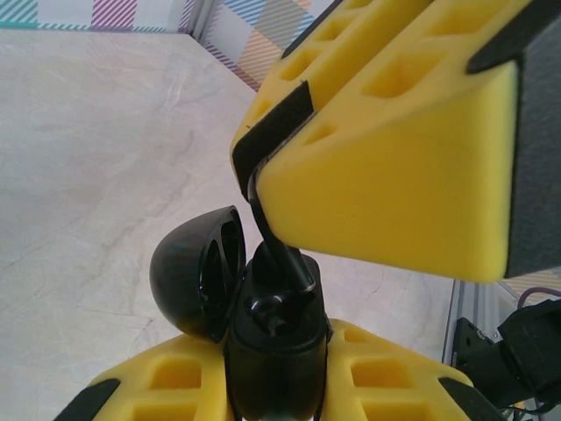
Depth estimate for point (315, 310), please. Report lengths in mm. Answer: About 73 millimeters
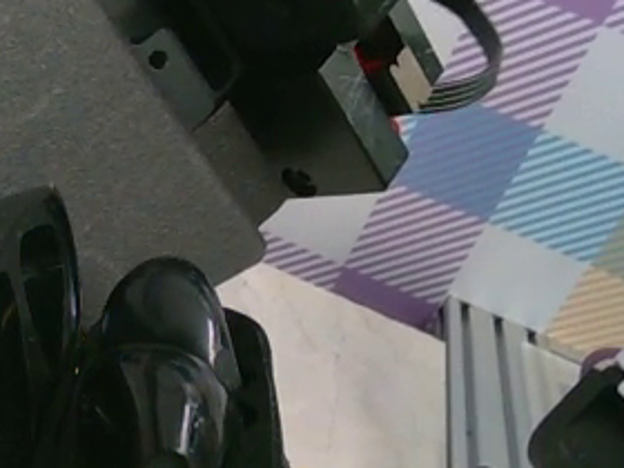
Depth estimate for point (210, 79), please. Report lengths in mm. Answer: About 138 millimeters
